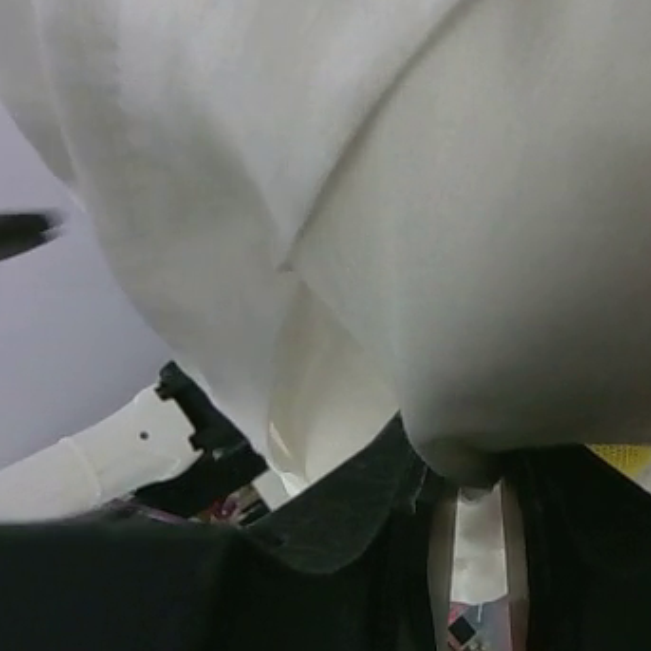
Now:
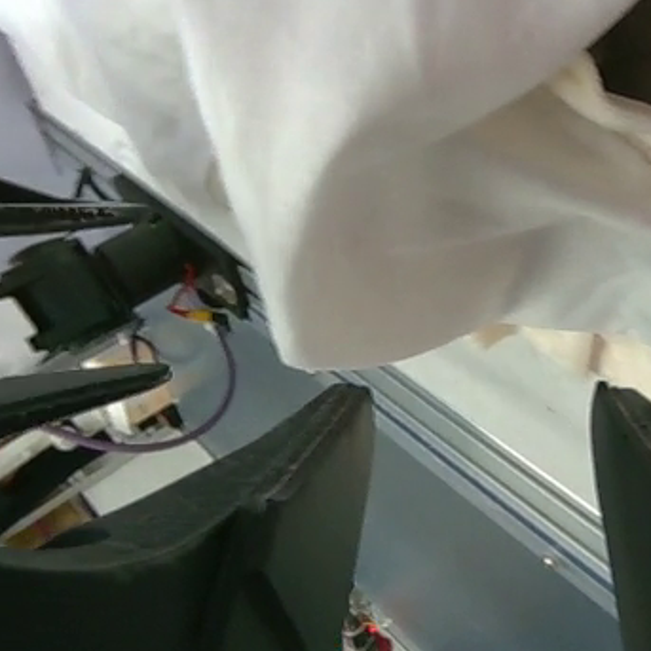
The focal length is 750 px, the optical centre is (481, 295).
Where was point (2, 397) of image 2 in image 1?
moved
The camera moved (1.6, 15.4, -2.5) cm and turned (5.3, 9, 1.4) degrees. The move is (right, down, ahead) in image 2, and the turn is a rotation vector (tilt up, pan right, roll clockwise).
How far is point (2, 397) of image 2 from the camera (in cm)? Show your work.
Match in image 1: it moved, so can't triangulate
Depth by eye ≈ 20.0 cm
